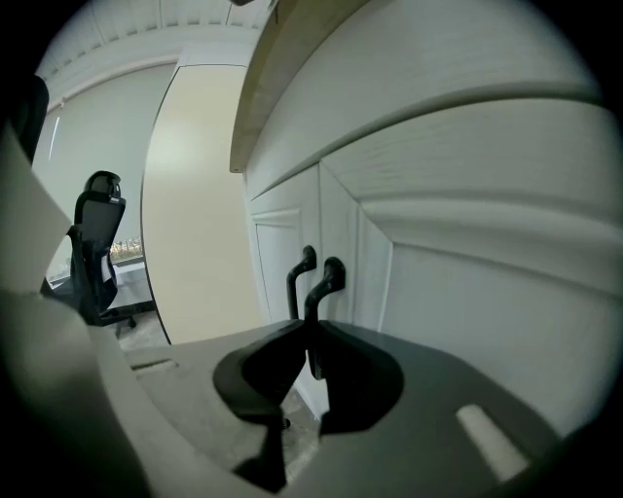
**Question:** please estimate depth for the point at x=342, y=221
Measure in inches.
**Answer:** 3 inches

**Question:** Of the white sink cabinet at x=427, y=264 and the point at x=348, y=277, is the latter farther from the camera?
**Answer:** yep

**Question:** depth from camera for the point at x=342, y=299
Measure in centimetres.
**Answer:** 10 centimetres

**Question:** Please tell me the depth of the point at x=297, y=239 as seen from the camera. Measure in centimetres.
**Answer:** 14 centimetres

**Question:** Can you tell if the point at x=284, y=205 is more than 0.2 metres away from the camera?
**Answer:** nope

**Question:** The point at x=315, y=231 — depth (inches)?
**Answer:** 4 inches

